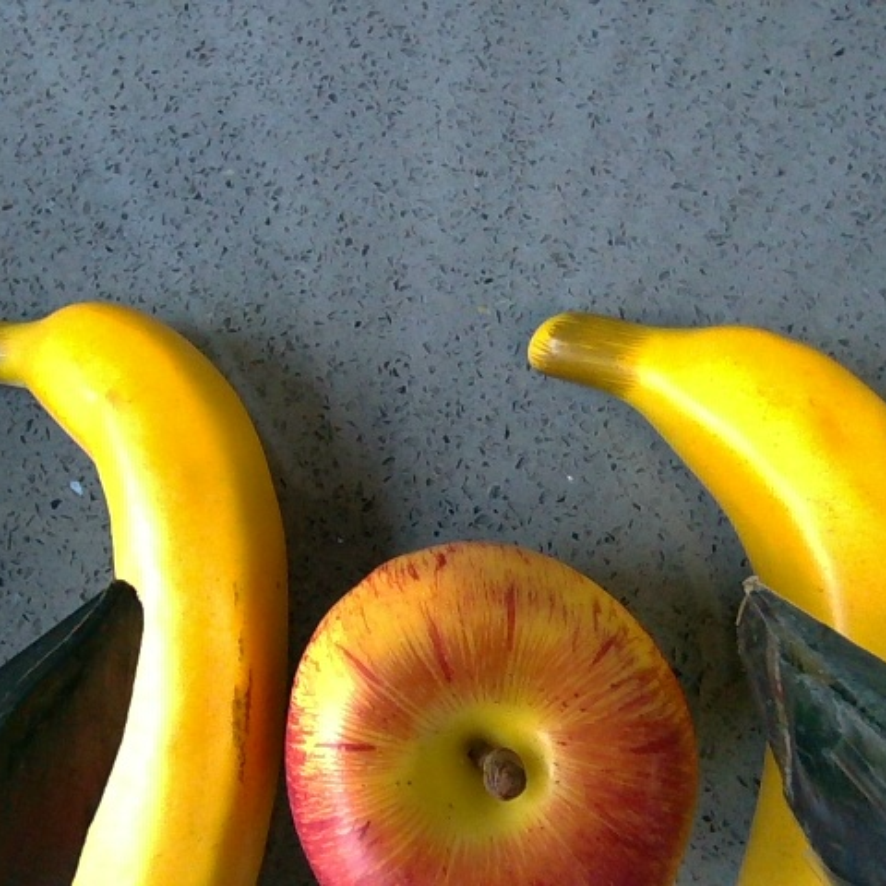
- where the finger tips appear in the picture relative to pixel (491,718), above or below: above
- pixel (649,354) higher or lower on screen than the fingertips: higher
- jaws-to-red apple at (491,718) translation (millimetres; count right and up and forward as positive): [+11, -26, +3]
